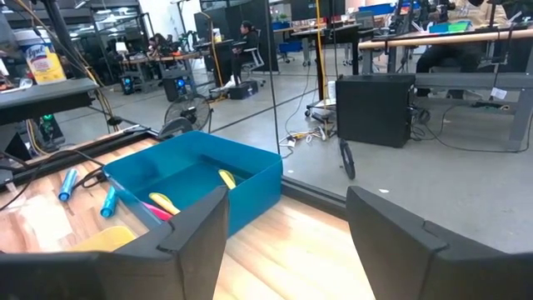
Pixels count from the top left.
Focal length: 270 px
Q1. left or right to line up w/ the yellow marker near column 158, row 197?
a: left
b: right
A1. a: left

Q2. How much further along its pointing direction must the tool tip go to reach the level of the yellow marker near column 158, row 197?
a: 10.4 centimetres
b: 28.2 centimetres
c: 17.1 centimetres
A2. b: 28.2 centimetres

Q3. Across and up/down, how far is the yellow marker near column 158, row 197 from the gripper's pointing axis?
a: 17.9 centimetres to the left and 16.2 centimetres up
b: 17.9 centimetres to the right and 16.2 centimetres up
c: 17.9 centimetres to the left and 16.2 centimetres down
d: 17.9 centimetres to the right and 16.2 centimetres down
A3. c: 17.9 centimetres to the left and 16.2 centimetres down

